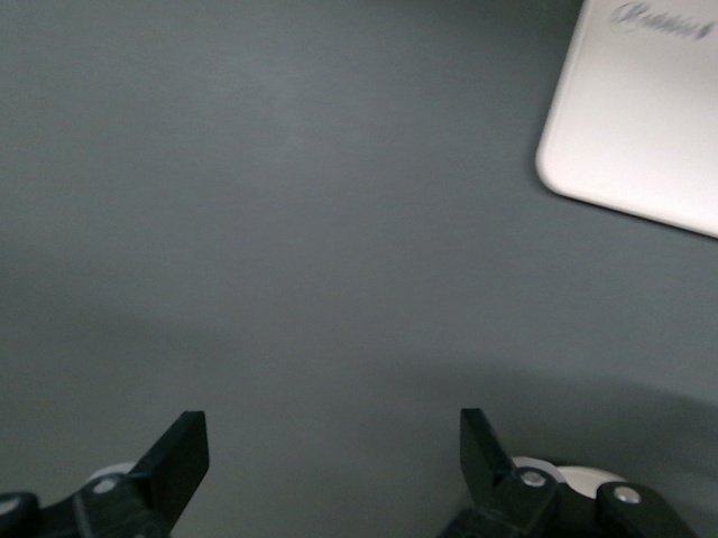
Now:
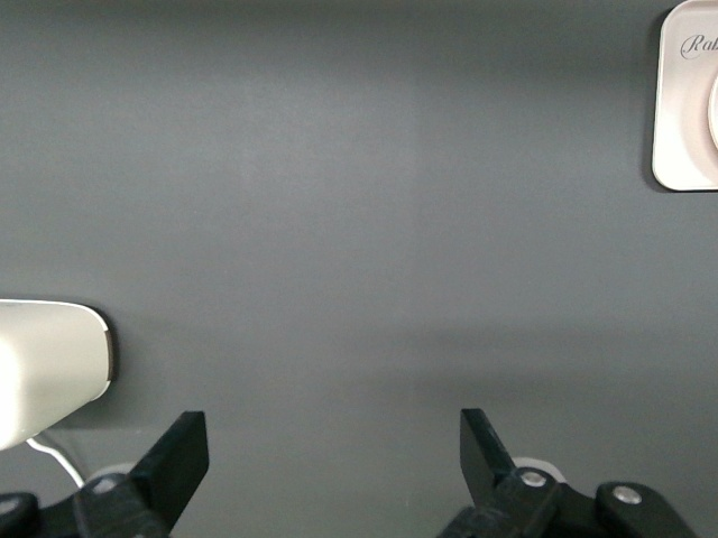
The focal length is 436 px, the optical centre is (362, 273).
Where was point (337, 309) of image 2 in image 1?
[110, 230]
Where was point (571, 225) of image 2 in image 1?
[422, 205]
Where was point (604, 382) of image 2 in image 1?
[415, 418]
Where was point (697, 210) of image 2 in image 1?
[584, 230]
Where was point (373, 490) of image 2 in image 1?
[103, 469]
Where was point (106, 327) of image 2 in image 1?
out of view
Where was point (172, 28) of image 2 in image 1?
out of view
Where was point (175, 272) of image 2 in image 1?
out of view
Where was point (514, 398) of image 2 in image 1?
[299, 405]
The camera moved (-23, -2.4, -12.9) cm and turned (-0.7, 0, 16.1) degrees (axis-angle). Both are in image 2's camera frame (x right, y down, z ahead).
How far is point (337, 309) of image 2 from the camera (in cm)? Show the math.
Match in image 1: (110, 230)
Lens distortion: small
Without the rotation = (110, 230) rotated by (0.7, 0, -16.1) degrees = (107, 296)
Parallax in x = 107 - 337 = -230 px
Pixels from centre = 107 - 362 = -255 px
Depth = (focal length * move right - pixels from centre * move ahead) / parallax = (436 * (-23) - (-255) * (-12.9)) / (-230) = (-10028 - 3289.5) / (-230) = -13317.5 / (-230) = 57.9 cm
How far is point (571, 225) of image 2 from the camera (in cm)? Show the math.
Match in image 1: (422, 205)
Lens distortion: small
Without the rotation = (422, 205) rotated by (0.7, 0, -16.1) degrees = (400, 186)
Parallax in x = 400 - 571 = -171 px
Pixels from centre = 400 - 362 = 38 px
Depth = (focal length * move right - pixels from centre * move ahead) / parallax = (436 * (-23) - 38 * (-12.9)) / (-171) = (-10028 - (-490.2)) / (-171) = -9537.8 / (-171) = 55.8 cm
